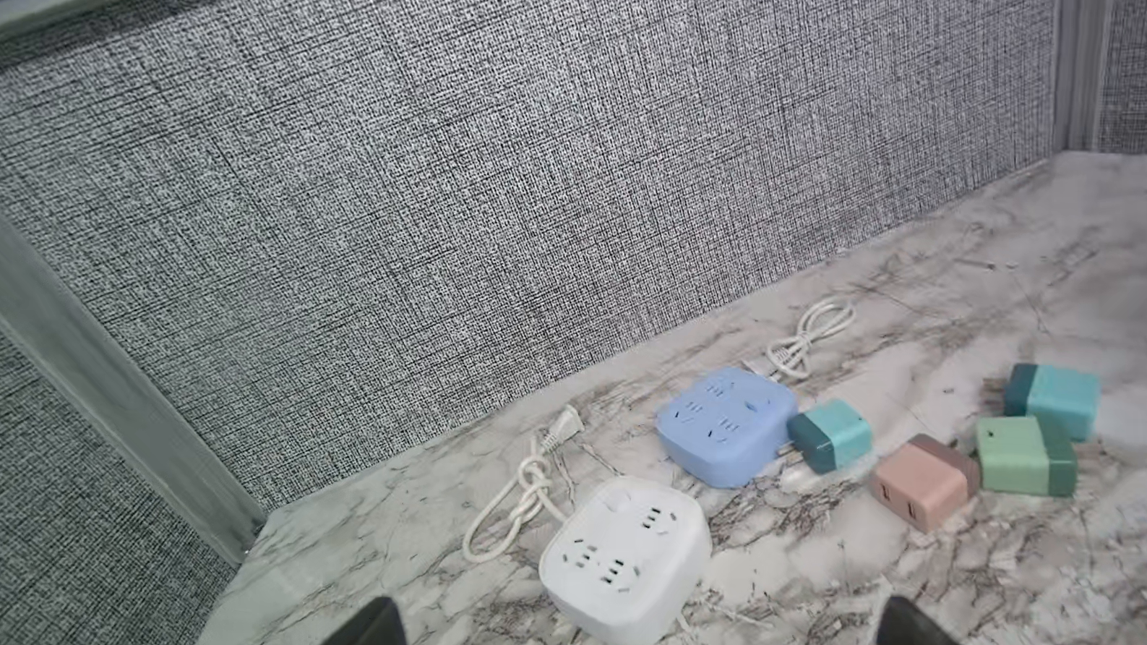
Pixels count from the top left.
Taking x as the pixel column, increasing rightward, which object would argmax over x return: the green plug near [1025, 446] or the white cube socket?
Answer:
the green plug
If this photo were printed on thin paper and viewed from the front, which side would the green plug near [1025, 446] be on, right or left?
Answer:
right
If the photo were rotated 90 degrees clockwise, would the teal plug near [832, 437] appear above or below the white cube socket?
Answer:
below
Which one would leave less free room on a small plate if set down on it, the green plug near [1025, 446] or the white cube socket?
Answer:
the white cube socket
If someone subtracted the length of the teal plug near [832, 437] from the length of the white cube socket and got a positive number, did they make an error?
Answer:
no
